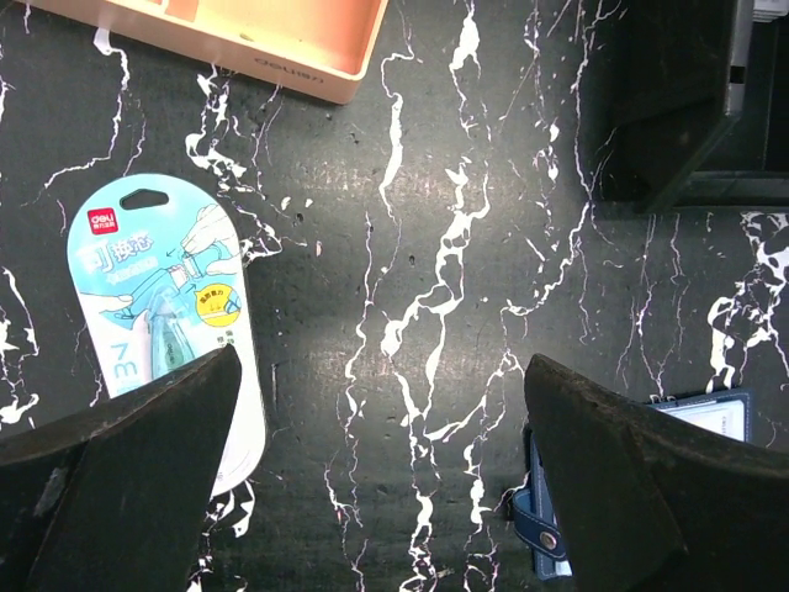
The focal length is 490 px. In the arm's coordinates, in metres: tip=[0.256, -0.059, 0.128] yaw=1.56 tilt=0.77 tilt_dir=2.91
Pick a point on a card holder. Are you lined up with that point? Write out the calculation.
Card holder: pixel (538, 530)
Spot straight below the gripper: (338, 308)
Offset right in the image ≈ 0.108 m
Offset up in the image ≈ -0.126 m
Image right, in the arm's axes = (cos(yaw), sin(yaw)) = (cos(1.56), sin(1.56)) = (0.011, 1.000)
Image up, in the arm's axes = (-sin(yaw), cos(yaw)) = (-1.000, 0.011)
Move = offset right * image right + offset up * image up = 0.108 * (0.011, 1.000) + (-0.126) * (-1.000, 0.011) = (0.127, 0.107) m
Goal = tip + move = (0.256, -0.059) + (0.127, 0.107) = (0.383, 0.048) m
Distance to move = sqrt(0.127^2 + 0.107^2) = 0.166 m
Lined up (within 0.02 m)? 0.166 >= 0.02, so no
